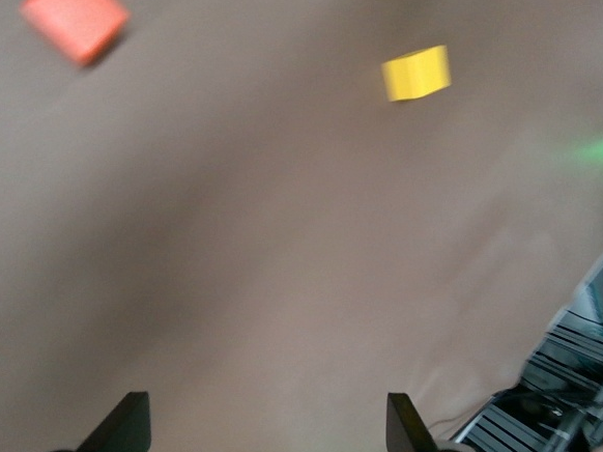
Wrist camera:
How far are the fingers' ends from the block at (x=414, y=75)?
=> I estimate 17.3 inches.
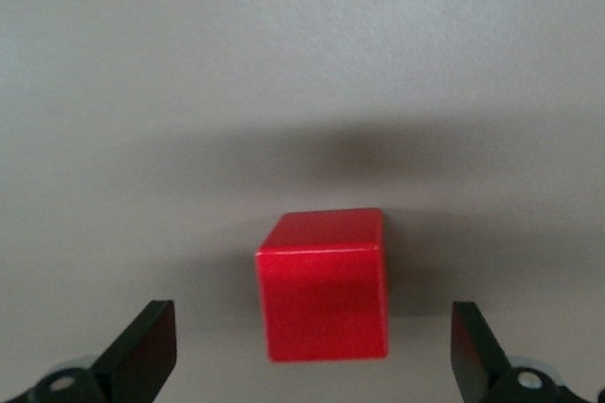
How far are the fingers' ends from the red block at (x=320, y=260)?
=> I estimate 0.7 inches.
